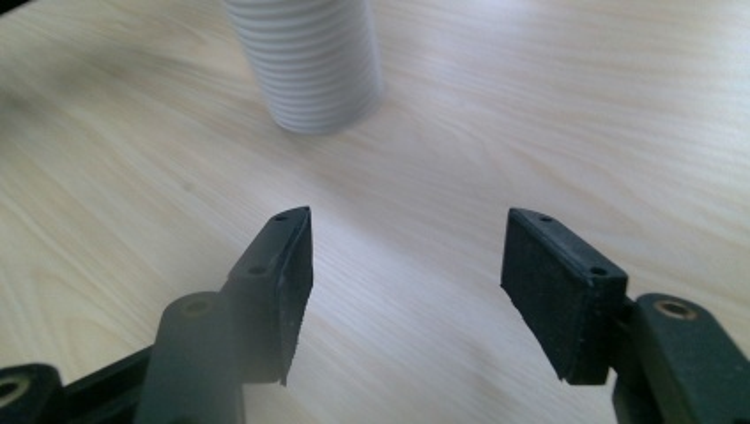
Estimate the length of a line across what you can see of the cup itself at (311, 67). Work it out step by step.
True span ≈ 6.8 cm
Endpoints: (253, 67), (379, 67)
Span in the image = 379 − 253 = 126 px
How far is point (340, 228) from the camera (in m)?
0.182
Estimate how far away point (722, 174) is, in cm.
16.9
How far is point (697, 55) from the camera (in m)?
0.216
